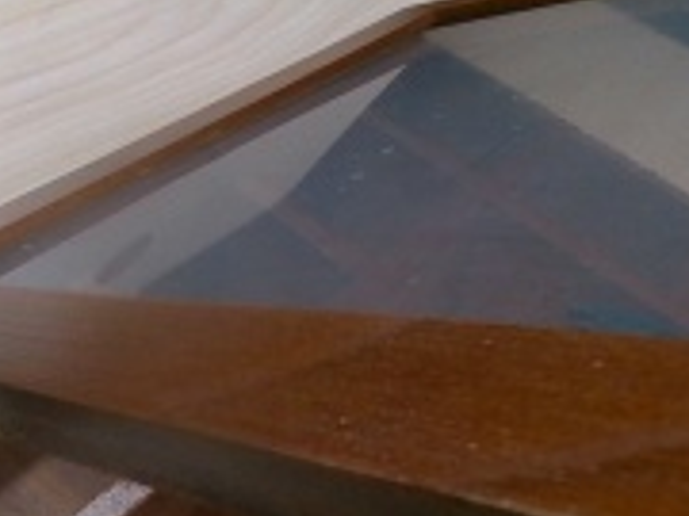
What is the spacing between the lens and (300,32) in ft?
1.38

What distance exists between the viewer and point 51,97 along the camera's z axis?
0.32m

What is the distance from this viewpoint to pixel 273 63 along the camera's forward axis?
1.285 feet

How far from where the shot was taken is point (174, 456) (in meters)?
0.08

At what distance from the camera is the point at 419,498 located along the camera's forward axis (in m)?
0.06

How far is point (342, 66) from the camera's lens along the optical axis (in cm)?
31.1

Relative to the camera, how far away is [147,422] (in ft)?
0.27

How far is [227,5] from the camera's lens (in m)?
0.42
